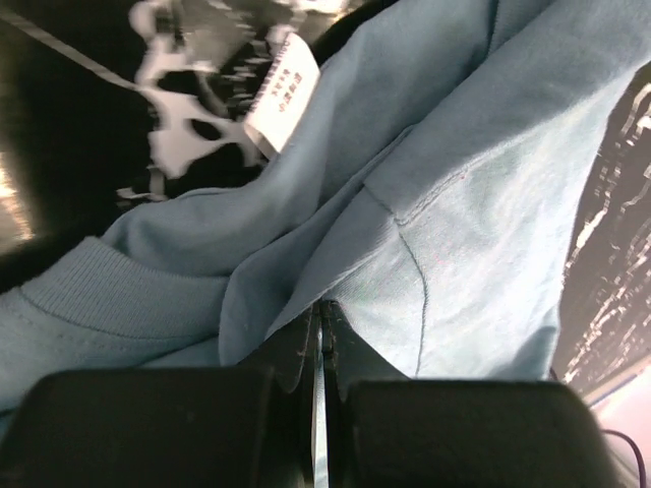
The length of the small white tag located at (x=283, y=96) is about 0.028 m.
In this image, the depth of the small white tag located at (x=283, y=96) is roughly 0.101 m.
The z-distance from the camera to the cloth is 0.124 m.
